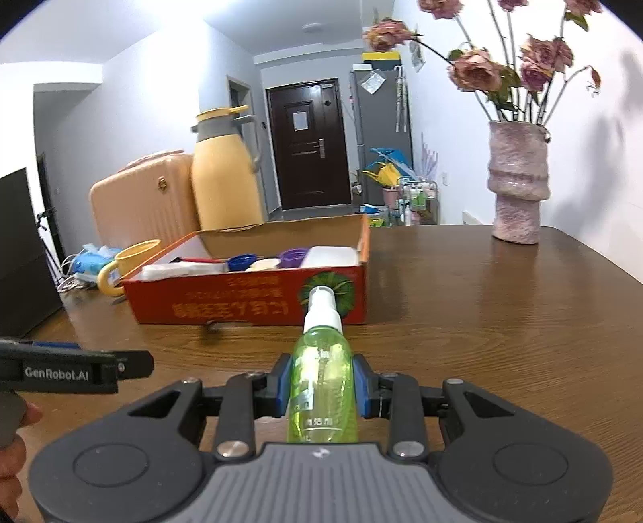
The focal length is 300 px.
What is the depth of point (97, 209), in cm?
57.2
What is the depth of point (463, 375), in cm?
23.1
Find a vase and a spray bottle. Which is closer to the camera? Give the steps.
Vase: pixel (519, 175), depth ≈ 42.9 cm
Spray bottle: pixel (322, 391), depth ≈ 11.2 cm
Comparison: 11.2 < 42.9
Closer: spray bottle
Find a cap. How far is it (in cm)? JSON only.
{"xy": [322, 309], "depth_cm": 16.4}
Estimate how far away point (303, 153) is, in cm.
434.1
